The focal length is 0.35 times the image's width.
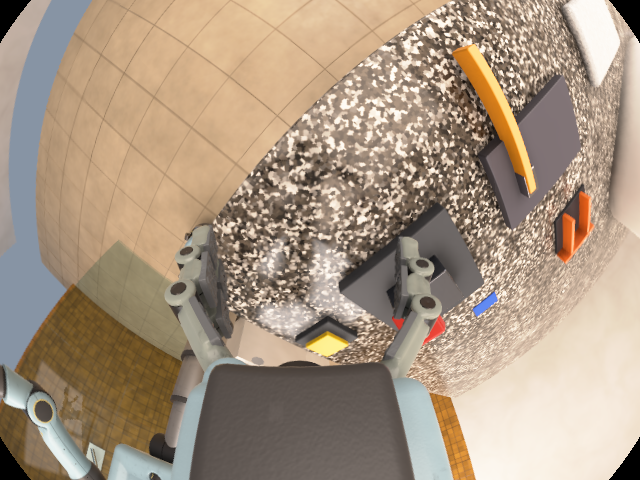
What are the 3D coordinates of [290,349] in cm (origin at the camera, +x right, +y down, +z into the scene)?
(-18.9, 70.0, 132.5)

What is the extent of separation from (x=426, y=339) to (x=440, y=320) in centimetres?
1.6

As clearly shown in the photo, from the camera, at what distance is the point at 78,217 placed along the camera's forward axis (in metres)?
1.023

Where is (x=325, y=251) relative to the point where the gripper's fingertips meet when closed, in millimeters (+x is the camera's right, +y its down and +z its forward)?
(14, 5, 91)

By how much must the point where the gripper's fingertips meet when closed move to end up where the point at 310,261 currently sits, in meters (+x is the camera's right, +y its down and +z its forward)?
(-0.002, 0.016, 0.097)

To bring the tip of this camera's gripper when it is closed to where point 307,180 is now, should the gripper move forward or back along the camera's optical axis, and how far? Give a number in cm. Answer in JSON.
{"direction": "forward", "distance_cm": 5.1}

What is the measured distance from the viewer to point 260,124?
35.48 inches

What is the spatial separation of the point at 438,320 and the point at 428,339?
1.5cm

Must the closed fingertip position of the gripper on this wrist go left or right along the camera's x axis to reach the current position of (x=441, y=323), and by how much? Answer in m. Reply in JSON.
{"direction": "right", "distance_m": 0.089}

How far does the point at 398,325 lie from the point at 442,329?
1.23 inches

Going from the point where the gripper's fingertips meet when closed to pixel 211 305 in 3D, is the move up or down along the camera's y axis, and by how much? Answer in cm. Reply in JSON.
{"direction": "down", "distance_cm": 2.4}

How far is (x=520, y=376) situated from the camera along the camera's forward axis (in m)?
1.051

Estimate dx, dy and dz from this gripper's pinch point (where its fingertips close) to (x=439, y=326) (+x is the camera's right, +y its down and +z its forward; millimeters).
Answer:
(87, 50, -17)

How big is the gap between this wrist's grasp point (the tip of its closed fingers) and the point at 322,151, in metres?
0.091

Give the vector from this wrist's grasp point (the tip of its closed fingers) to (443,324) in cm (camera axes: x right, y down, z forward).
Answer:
(9.3, 5.1, -1.3)

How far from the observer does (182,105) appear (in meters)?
0.805

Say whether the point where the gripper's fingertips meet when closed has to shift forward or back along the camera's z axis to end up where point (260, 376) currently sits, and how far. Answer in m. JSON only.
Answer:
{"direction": "back", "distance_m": 0.115}

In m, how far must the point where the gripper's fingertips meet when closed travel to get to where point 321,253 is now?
0.093

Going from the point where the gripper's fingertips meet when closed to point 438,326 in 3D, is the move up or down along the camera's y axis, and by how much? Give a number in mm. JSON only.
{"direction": "down", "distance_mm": 50}

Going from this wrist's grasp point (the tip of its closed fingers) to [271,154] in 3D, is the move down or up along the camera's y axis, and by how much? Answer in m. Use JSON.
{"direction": "up", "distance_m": 0.081}
